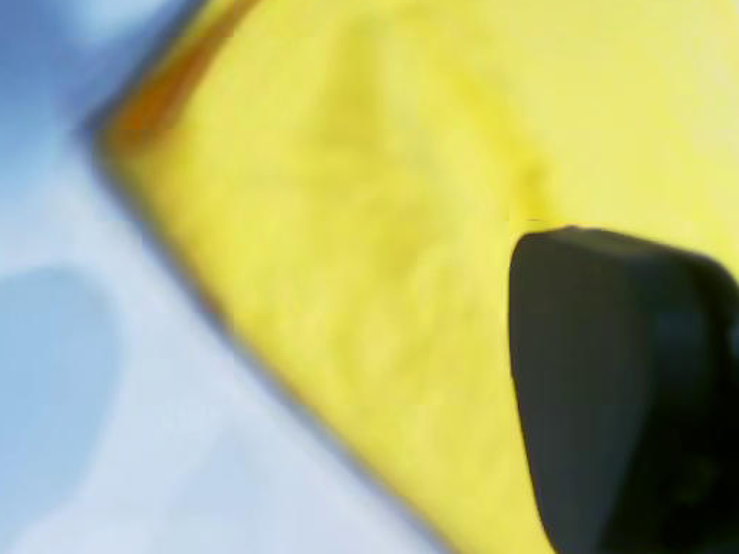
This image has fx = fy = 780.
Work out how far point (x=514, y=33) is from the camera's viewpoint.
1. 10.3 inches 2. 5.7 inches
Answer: 1.
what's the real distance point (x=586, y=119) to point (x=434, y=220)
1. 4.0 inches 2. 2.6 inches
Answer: 1.
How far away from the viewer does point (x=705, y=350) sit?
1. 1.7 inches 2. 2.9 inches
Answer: 2.
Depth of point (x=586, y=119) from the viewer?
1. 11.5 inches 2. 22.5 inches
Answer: 1.
